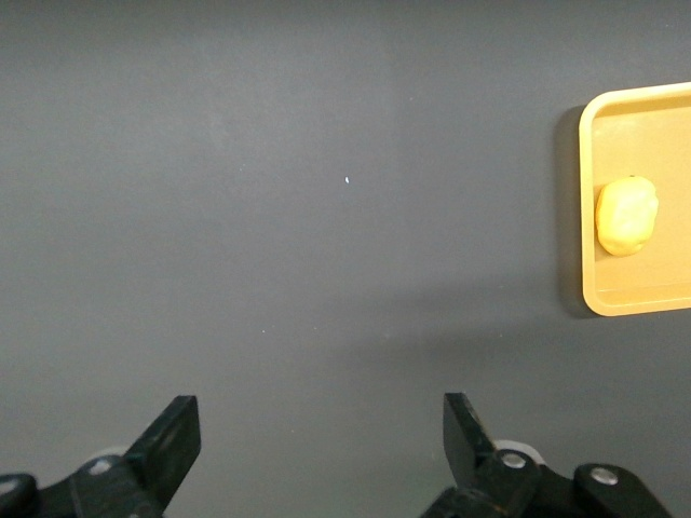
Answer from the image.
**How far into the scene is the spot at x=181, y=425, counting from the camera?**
The spot at x=181, y=425 sits about 5.3 inches away.

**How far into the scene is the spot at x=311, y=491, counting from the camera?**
The spot at x=311, y=491 sits about 22.6 inches away.

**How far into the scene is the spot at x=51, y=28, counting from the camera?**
The spot at x=51, y=28 sits about 19.1 inches away.

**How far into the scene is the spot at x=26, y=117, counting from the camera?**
The spot at x=26, y=117 sits about 19.7 inches away.

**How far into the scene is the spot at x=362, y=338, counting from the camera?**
The spot at x=362, y=338 sits about 21.3 inches away.

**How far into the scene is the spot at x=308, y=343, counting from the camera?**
The spot at x=308, y=343 sits about 21.3 inches away.

